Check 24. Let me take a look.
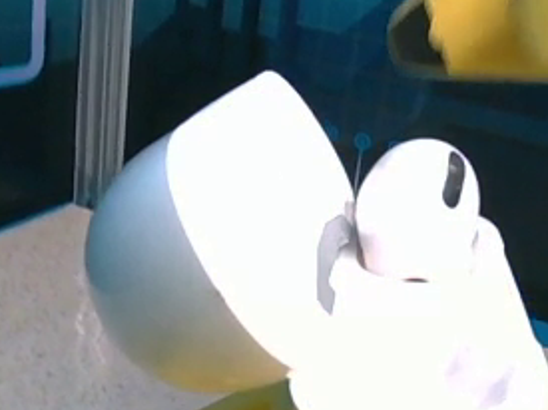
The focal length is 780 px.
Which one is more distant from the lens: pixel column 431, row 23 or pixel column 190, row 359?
pixel column 431, row 23
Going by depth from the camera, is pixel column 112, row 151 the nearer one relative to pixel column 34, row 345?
no
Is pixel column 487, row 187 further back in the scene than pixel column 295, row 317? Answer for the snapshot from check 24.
yes
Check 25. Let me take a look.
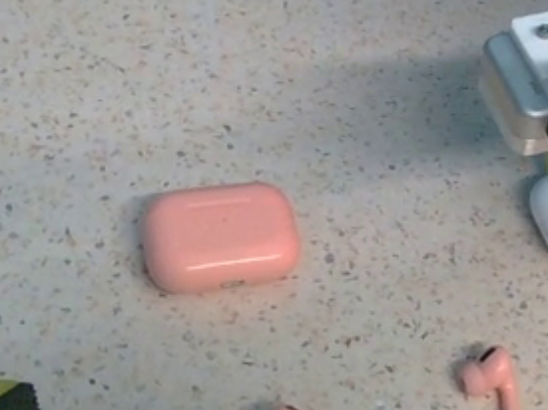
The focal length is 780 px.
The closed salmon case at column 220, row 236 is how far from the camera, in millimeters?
approx. 310 millimeters
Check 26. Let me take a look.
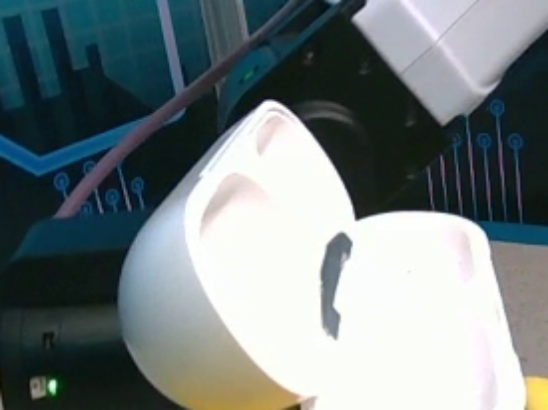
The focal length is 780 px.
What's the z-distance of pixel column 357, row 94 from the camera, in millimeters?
approx. 236 millimeters
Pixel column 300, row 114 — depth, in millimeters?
approx. 227 millimeters
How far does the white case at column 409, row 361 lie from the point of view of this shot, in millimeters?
approx. 77 millimeters
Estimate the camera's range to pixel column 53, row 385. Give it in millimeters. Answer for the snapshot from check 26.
approx. 262 millimeters
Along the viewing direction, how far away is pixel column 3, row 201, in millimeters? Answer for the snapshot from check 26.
approx. 791 millimeters
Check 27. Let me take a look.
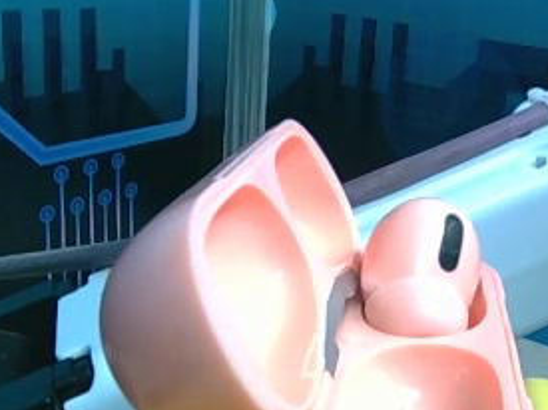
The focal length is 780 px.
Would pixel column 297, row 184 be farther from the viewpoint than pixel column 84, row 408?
no
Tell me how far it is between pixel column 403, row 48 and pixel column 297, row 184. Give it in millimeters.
approx. 813 millimeters
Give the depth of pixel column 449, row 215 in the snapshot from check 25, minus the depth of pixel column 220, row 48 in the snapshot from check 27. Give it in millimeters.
-633 millimeters
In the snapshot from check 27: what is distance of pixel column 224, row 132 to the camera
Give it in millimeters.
approx. 1033 millimeters
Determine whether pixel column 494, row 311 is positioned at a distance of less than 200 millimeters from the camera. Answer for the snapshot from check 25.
no
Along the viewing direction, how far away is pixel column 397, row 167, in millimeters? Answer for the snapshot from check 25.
approx. 368 millimeters
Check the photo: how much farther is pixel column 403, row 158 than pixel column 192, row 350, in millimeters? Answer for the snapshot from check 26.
approx. 174 millimeters
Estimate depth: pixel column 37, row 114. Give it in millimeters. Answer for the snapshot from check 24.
approx. 853 millimeters
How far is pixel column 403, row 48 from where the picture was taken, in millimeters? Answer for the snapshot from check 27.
approx. 876 millimeters
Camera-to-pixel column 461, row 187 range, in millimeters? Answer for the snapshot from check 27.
approx. 212 millimeters
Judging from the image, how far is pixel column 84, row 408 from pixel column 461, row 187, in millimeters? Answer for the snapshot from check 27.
approx. 109 millimeters
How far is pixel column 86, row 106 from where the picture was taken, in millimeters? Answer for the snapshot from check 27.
approx. 855 millimeters
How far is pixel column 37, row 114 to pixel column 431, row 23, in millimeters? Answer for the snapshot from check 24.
approx. 693 millimeters
